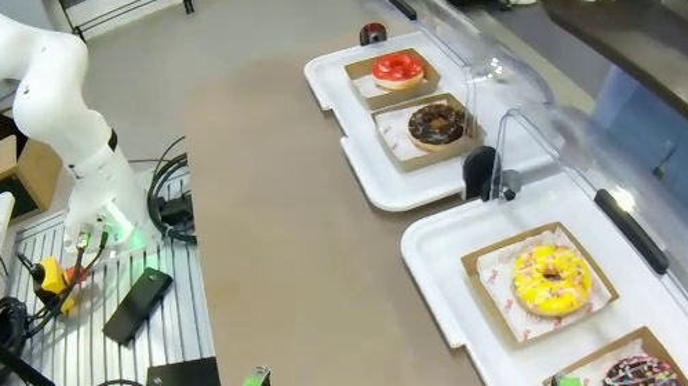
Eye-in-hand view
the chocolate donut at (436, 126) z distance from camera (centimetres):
74.8
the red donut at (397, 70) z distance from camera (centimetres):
85.4
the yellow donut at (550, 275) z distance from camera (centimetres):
56.6
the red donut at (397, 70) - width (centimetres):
9.1
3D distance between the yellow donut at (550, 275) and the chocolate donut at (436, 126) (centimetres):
30.6
